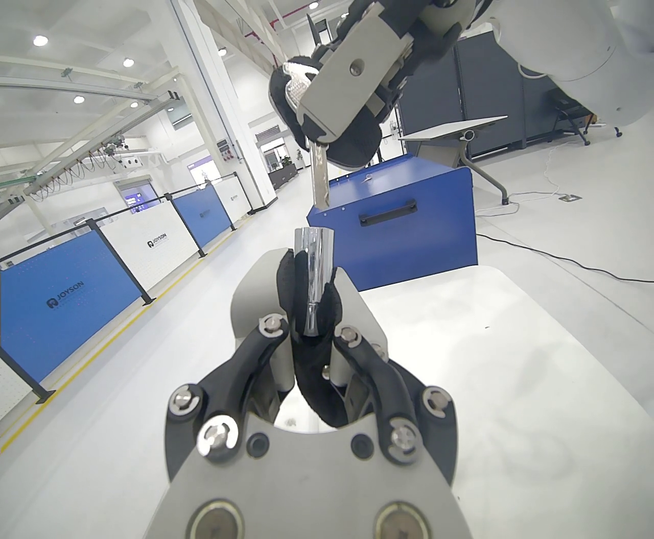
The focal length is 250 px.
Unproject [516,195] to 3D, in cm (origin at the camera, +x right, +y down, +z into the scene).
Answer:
(188.5, -72.6, 216.8)

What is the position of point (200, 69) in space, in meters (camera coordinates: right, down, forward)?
(-2.072, -3.774, 4.284)

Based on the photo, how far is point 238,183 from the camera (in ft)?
20.026

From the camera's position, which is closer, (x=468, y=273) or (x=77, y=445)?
(x=468, y=273)

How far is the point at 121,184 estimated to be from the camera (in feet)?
16.434

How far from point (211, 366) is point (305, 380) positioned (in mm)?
1667

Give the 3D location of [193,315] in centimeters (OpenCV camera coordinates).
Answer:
(-115.1, 39.5, 233.5)

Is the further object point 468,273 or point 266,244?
point 266,244

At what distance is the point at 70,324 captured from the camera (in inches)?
88.93

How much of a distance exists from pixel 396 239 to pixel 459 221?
0.156 meters

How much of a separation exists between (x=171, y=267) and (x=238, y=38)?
17.701ft

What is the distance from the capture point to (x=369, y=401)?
7.3cm

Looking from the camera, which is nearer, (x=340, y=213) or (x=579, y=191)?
(x=340, y=213)

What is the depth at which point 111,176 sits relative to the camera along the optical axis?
197.23 inches

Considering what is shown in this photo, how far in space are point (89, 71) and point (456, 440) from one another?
628.3 centimetres

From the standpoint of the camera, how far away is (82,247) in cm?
252.0

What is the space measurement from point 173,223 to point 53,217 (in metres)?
2.499

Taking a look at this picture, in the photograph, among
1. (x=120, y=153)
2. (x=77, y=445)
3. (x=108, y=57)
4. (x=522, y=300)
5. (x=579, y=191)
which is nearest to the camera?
(x=522, y=300)

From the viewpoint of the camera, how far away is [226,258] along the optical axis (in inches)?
146.21

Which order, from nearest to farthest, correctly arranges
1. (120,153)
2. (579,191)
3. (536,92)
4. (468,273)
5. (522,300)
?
(522,300) → (468,273) → (579,191) → (536,92) → (120,153)

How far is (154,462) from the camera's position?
105.9 centimetres

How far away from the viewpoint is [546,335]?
1.171 ft

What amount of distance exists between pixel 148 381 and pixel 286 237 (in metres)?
2.400
